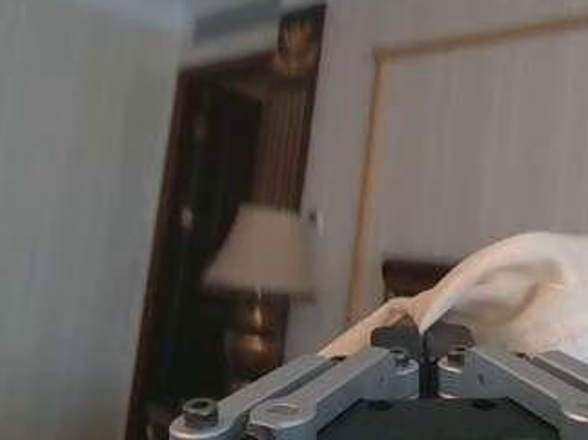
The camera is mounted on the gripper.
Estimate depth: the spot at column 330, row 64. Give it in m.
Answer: Around 2.970 m.
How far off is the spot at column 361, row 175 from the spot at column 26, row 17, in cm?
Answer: It's about 182.8 cm.
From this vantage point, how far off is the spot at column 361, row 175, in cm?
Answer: 274.4 cm.
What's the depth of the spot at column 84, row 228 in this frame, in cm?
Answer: Roughly 367.2 cm from the viewpoint.
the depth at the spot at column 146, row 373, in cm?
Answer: I'd say 375.3 cm.
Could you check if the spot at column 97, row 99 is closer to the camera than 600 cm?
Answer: yep
